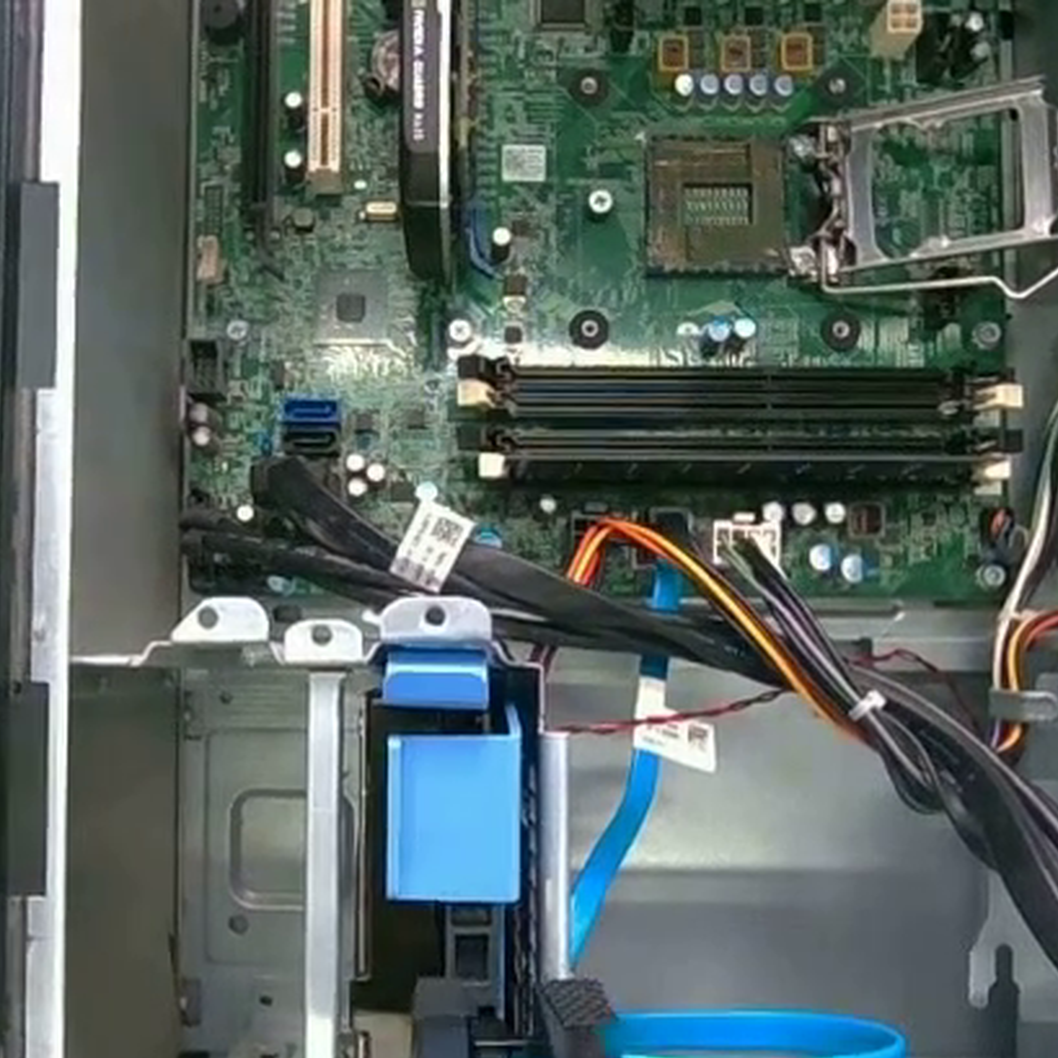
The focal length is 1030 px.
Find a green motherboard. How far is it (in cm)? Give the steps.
Pixel: (627, 221)
Edge pixels: (191, 294), (1001, 302)
Size in pixels = √((1001 − 191)² + (302 − 294)²) = 810 px
Real size ≈ 24.1 cm
Distance = focal length × real size / size in pixels = 1030 × 24.1 / 810 = 30.6 cm
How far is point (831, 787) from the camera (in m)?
0.319
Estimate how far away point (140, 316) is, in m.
0.258
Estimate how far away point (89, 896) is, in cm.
22.8
